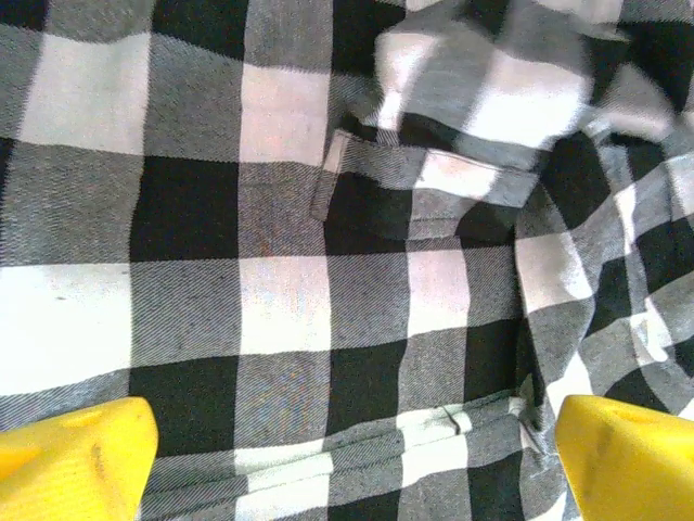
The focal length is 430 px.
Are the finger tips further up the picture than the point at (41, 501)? yes
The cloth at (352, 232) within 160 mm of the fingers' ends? yes
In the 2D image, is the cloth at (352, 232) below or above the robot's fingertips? above
